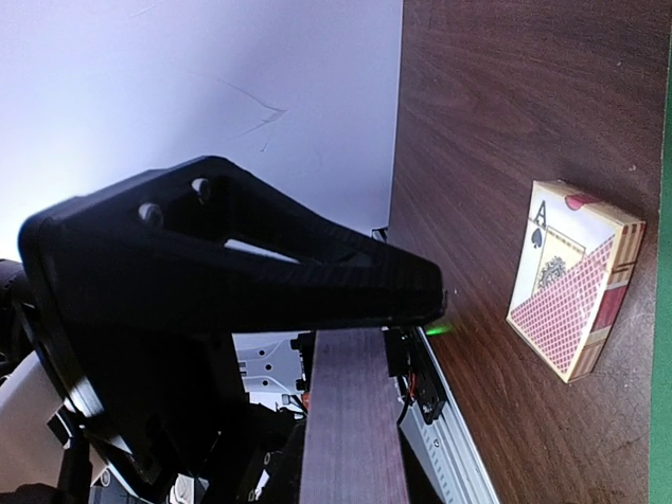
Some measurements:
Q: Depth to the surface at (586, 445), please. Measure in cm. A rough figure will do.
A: 15 cm
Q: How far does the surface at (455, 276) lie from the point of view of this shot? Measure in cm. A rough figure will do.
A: 33 cm
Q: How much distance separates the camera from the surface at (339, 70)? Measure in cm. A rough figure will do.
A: 42 cm
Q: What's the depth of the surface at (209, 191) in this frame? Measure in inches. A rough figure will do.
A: 4 in
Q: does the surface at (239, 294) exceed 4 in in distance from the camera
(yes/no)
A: no
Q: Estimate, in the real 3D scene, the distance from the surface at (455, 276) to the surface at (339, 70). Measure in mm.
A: 295 mm
